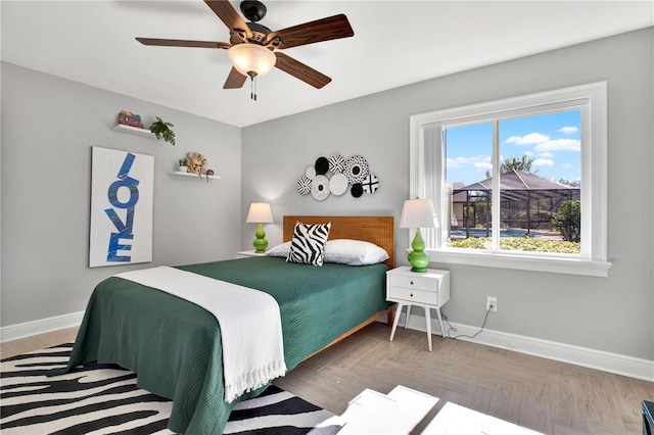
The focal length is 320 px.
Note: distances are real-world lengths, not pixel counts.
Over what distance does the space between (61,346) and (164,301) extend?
167 centimetres

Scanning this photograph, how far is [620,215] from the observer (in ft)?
7.52

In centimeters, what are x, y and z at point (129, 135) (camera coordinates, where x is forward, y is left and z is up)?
(363, 224, 93)

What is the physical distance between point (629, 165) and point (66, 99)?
16.0 ft

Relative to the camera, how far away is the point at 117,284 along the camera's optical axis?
2.24 metres

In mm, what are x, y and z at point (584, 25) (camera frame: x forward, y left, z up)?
(2203, -1768, 1325)

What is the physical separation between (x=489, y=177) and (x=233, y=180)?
3.47 metres

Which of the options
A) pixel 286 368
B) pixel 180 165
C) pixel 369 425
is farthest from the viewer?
pixel 180 165

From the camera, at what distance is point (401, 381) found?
217cm

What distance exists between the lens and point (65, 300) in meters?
3.20

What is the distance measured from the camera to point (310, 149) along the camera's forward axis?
160 inches

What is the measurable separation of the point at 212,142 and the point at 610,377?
4.76 metres

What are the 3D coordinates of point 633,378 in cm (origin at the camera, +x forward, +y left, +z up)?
(221, -211, -111)

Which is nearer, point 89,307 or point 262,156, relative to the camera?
point 89,307

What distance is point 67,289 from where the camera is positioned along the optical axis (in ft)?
10.5

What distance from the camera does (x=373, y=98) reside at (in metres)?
3.50

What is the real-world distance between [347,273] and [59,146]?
9.99 ft

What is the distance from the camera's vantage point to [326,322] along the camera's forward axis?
7.27 ft

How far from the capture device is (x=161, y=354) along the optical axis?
5.77 ft

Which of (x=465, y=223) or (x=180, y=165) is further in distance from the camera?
(x=180, y=165)

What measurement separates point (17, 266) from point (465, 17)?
420 centimetres

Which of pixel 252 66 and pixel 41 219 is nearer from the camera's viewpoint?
pixel 252 66

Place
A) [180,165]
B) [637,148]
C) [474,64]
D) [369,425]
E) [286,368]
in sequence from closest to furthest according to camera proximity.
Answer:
[369,425] < [286,368] < [637,148] < [474,64] < [180,165]
